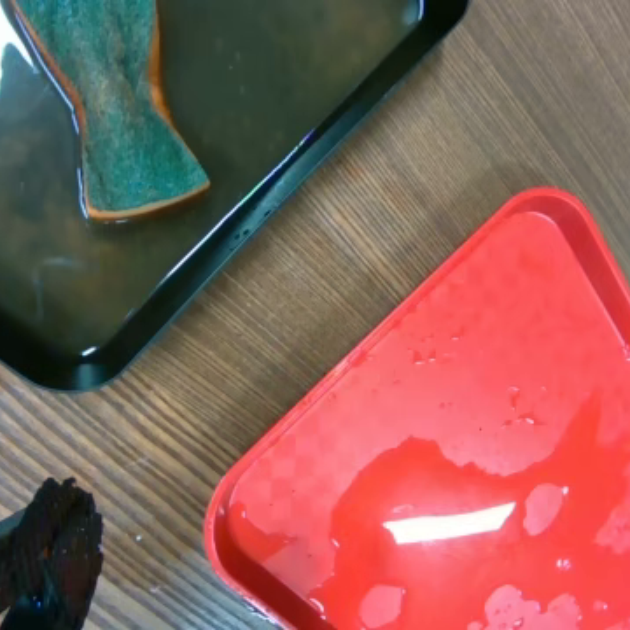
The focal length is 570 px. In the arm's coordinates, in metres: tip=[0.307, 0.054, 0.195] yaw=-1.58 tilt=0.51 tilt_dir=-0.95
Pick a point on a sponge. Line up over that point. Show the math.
Sponge: at (93, 35)
Spot straight below the gripper: (205, 321)
Error right in the image ≈ -0.041 m
Error up in the image ≈ 0.119 m
Image right, in the arm's axes = (cos(yaw), sin(yaw)) = (cos(-1.58), sin(-1.58)) = (-0.009, -1.000)
Image up, in the arm's axes = (-sin(yaw), cos(yaw)) = (1.000, -0.009)
Move = error right × image right + error up × image up = -0.041 × (-0.009, -1.000) + 0.119 × (1.000, -0.009) = (0.119, 0.040) m
Target = tip + move = (0.307, 0.054) + (0.119, 0.040) = (0.426, 0.094) m
Length of the move = √(0.119² + 0.040²) = 0.126 m
Already lined up (within 0.02 m)? 0.126 ≥ 0.02, so no
